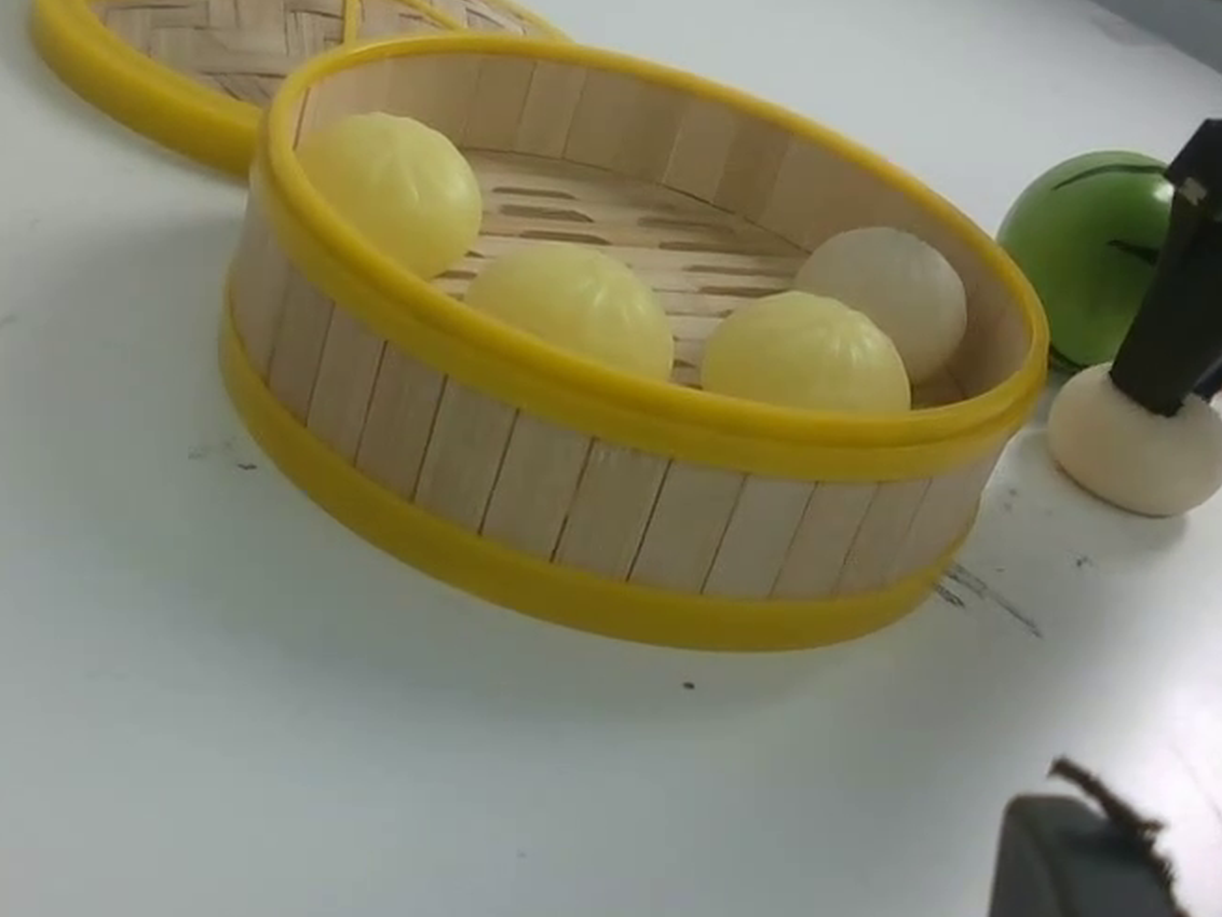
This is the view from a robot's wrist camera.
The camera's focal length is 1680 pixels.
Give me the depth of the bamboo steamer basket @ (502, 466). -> 38.6 cm.
